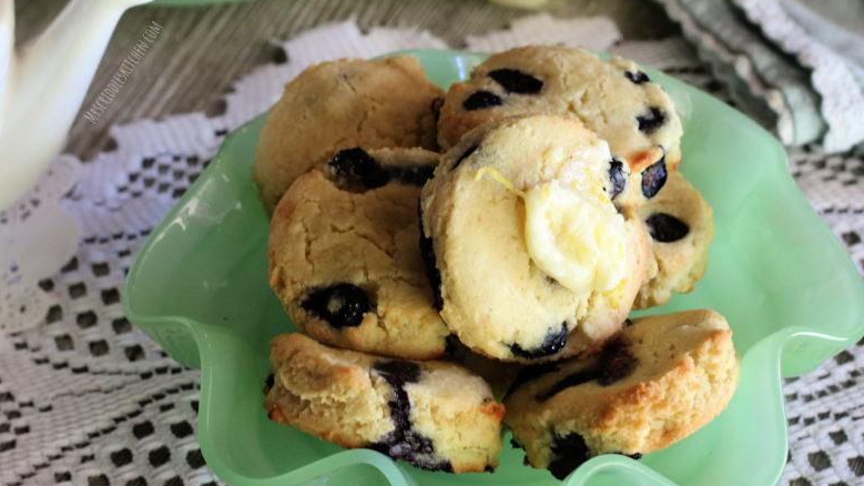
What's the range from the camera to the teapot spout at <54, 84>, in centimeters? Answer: 42.0 centimeters.
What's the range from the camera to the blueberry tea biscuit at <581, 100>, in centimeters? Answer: 41.3 centimeters.
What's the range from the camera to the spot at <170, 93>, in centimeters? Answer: 50.8 centimeters.
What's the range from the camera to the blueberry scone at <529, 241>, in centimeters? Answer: 36.4 centimeters.
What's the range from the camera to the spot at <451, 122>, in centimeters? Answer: 40.7 centimeters.
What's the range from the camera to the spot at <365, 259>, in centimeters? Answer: 38.3 centimeters.
